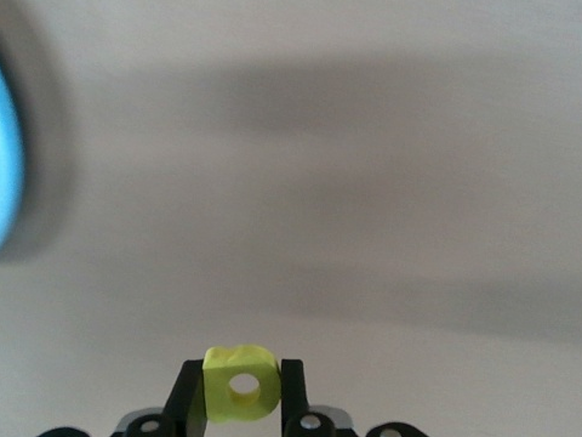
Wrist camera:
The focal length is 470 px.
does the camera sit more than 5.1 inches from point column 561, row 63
Yep
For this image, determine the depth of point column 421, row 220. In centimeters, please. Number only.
20.5
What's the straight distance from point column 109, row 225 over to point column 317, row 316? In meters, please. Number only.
0.124
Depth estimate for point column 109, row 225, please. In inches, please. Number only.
10.1
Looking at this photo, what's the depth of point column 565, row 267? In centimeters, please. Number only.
19.6
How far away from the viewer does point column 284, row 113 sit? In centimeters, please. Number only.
20.4
